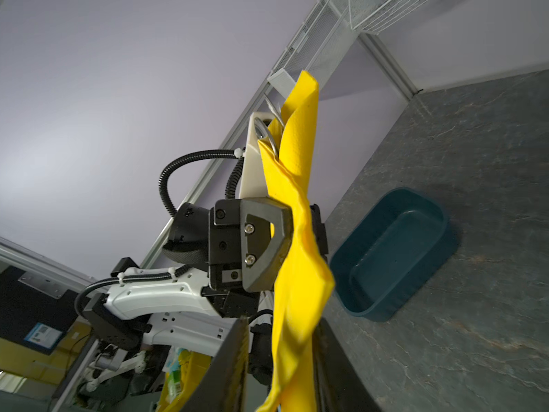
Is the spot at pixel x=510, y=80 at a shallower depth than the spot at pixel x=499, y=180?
No
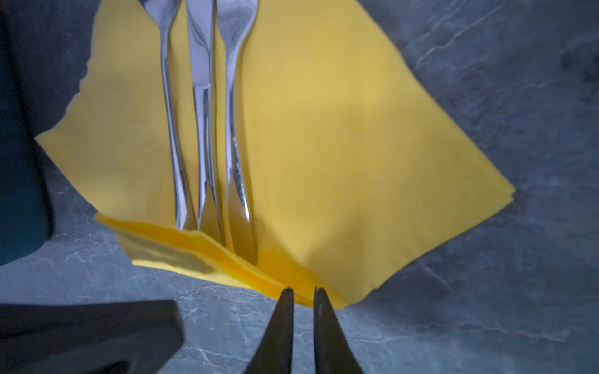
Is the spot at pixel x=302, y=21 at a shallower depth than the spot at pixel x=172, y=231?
Yes
